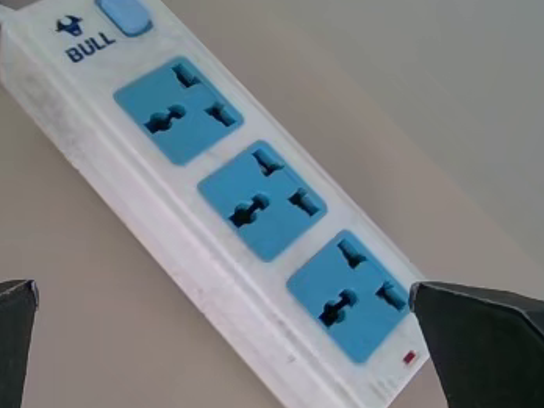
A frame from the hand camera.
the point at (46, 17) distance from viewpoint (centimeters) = 21.7
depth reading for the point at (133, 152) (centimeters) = 20.7
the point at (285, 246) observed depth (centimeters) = 21.5
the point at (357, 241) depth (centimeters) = 22.9
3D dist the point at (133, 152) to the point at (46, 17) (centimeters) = 6.1
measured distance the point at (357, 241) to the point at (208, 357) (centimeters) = 6.8
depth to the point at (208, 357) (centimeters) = 21.8
